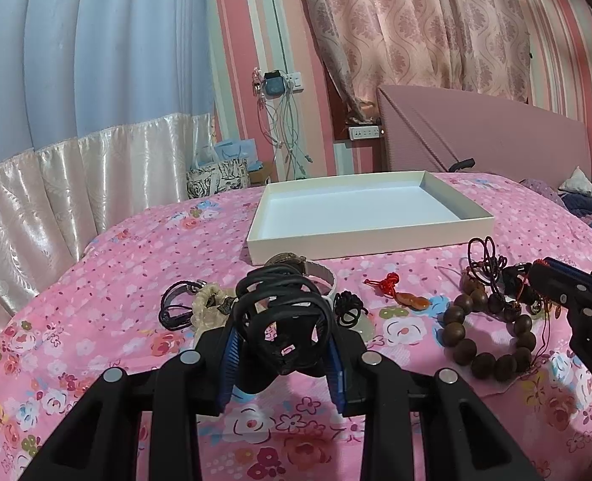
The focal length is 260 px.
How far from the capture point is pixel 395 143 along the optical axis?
3.420 ft

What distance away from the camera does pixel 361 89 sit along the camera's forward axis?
41.55 inches

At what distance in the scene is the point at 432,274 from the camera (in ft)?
0.81

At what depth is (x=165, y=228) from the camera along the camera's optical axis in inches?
16.15

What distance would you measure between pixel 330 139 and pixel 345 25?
22.71 inches

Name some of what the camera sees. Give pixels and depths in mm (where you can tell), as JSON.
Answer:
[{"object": "floral bedspread", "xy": [119, 280], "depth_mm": 293}, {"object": "white tray", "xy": [369, 229]}, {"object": "black coiled hair tie", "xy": [280, 314]}, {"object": "watch", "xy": [314, 272]}, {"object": "beaded bracelet", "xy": [487, 331]}]

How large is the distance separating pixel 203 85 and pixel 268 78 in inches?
11.80

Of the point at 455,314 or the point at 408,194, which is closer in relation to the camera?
the point at 455,314

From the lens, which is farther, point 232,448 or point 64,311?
point 64,311

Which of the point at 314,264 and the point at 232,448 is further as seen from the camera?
the point at 314,264

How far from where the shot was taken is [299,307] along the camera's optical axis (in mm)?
90

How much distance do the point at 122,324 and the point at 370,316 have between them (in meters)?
0.25

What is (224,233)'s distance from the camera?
15.71 inches

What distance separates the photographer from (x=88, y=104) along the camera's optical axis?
382mm

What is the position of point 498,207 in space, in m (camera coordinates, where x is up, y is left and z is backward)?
(0.057, -0.350, -0.349)

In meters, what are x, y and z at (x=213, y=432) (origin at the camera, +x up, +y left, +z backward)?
(-0.122, 0.050, -0.127)

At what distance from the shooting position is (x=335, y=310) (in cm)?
21.4

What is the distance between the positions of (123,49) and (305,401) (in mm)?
777
